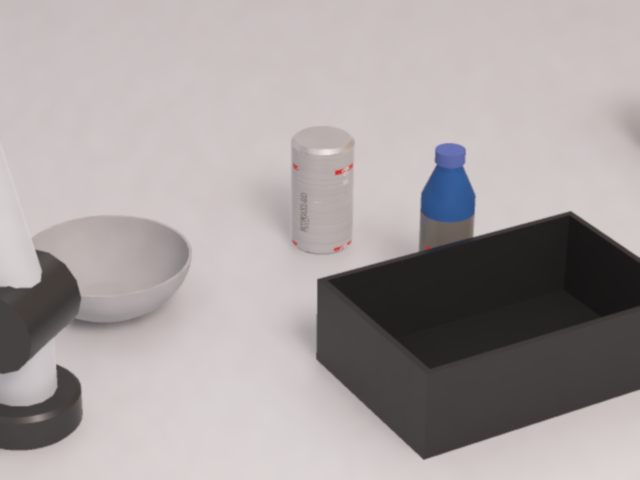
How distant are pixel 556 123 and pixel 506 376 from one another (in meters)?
0.685

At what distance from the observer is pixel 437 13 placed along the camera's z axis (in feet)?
8.663

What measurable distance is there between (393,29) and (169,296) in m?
0.818

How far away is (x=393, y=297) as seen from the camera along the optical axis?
1851 mm

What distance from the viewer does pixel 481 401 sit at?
1.703 metres

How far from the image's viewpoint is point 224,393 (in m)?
1.789

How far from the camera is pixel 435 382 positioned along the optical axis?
166.4 centimetres

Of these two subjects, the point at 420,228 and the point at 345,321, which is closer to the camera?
the point at 345,321

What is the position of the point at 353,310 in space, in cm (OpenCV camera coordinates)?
(3.0, 6.4, 175.1)

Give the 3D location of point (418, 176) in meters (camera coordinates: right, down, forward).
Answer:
(0.112, -0.072, 2.195)

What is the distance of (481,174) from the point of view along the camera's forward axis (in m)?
2.201

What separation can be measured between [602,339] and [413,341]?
0.205m

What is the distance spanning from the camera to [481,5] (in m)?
2.669

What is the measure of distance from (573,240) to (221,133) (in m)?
0.534

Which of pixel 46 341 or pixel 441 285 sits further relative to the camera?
pixel 441 285

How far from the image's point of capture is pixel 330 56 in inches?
98.51

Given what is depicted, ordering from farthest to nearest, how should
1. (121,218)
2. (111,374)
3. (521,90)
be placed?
(521,90) → (121,218) → (111,374)
